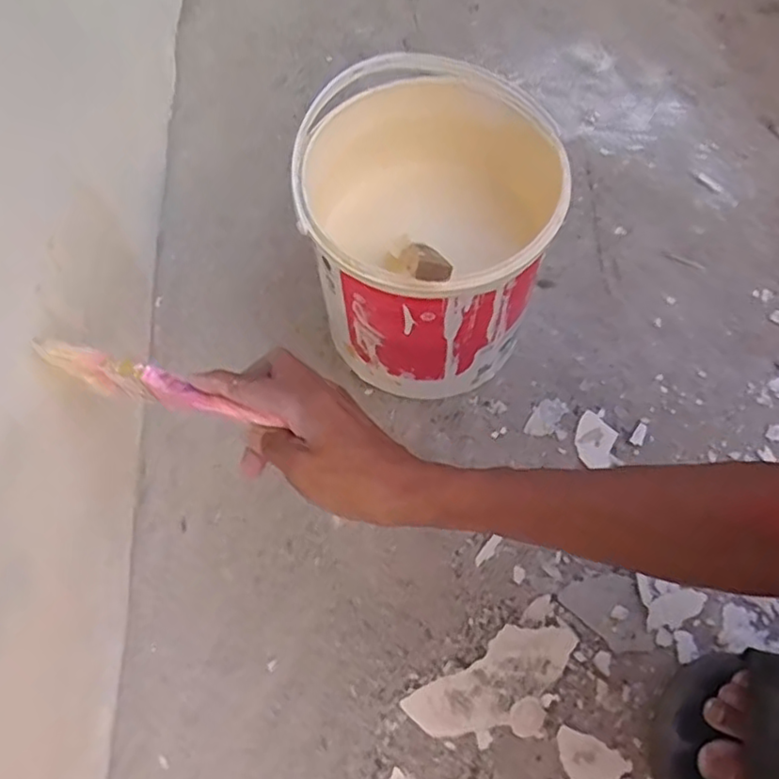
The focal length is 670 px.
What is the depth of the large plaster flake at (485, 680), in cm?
49.1
